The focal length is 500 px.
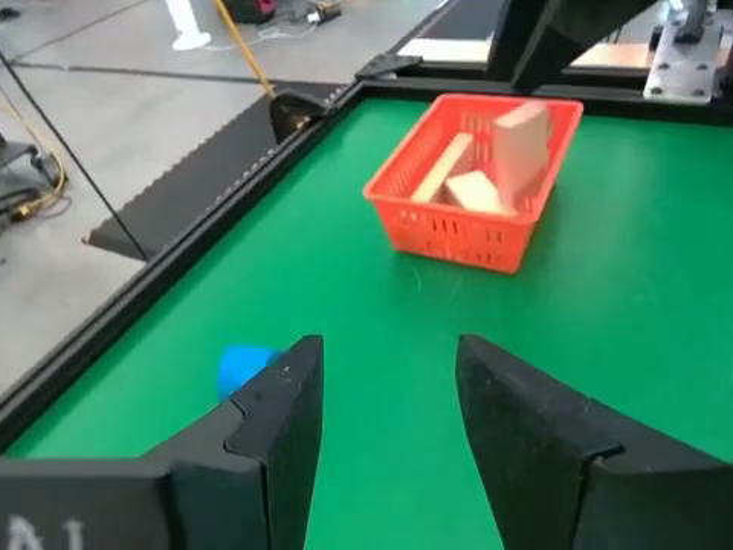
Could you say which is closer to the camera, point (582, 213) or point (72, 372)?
point (72, 372)

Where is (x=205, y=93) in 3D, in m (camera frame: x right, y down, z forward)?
(-0.948, -1.062, 2.859)

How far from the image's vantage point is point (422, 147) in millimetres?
385

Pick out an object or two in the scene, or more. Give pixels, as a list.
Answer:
- blue cylinder [245, 365]

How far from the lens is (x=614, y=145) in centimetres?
42.4

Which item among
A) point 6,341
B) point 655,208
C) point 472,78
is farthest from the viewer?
point 6,341

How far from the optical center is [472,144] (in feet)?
1.347

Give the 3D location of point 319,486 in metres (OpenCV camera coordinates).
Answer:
(-0.024, 0.107, 0.248)

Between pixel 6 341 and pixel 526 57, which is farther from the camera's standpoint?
pixel 6 341

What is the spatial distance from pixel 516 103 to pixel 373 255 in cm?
16.2

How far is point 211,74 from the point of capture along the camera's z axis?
307.7 cm

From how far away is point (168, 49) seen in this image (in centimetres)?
354.1

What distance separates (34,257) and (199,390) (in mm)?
2019

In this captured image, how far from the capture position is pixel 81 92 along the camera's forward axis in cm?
319.2

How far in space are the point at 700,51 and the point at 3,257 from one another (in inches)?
91.10

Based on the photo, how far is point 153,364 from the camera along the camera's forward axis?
322 mm

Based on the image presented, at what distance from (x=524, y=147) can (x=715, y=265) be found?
0.458 feet

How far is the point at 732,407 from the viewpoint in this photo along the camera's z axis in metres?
0.249
